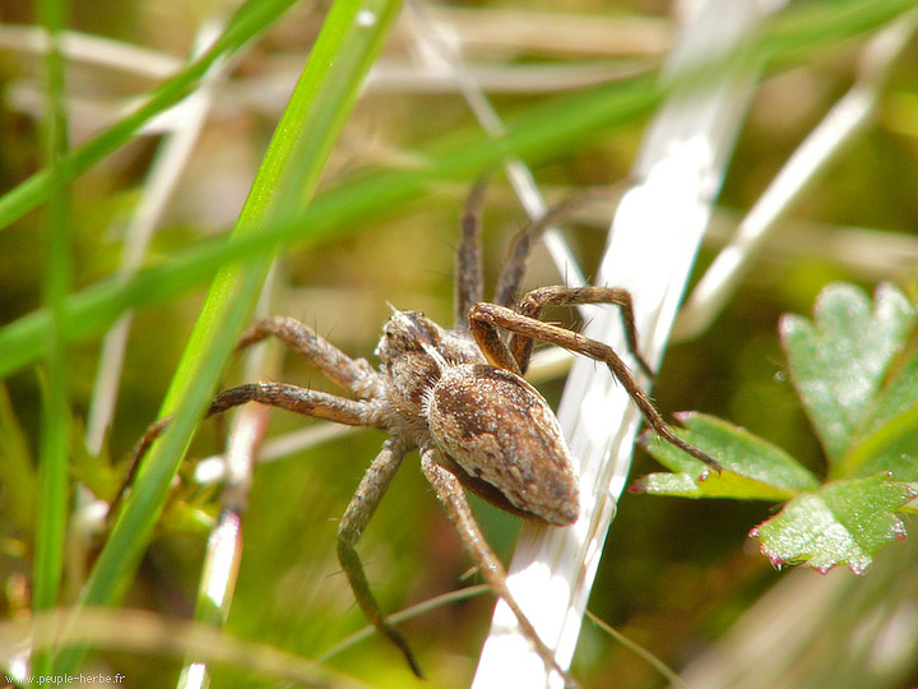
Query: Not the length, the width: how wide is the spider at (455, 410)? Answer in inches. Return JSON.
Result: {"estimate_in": 0.9}
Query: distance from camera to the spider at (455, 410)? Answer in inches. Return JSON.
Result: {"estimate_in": 1.9}
